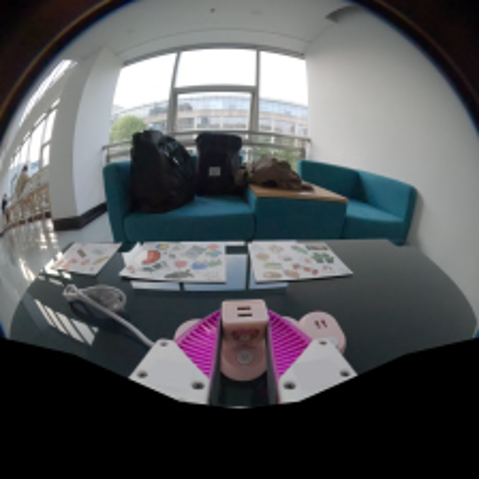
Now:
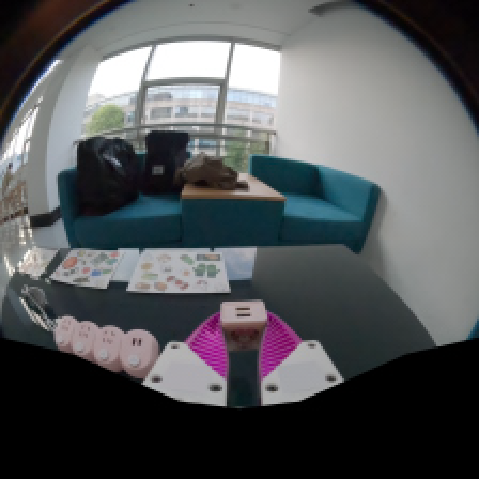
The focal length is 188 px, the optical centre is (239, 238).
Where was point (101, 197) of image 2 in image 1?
[161, 194]
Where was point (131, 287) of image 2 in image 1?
[259, 277]
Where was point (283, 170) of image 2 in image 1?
[328, 175]
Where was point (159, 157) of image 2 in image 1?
[214, 158]
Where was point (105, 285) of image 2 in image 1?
[223, 277]
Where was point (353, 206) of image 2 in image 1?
[395, 208]
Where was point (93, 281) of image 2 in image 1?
[199, 275]
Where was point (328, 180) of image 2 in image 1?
[369, 184]
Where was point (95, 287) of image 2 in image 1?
[207, 281]
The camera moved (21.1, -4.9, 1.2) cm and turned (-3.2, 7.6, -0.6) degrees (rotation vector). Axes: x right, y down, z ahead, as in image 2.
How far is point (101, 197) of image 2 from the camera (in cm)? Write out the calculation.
In image 1: (161, 194)
Lens distortion: too large to triangulate
Depth: about 68.2 cm
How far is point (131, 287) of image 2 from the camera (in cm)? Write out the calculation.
In image 1: (259, 277)
Lens distortion: too large to triangulate
Depth: about 32.9 cm
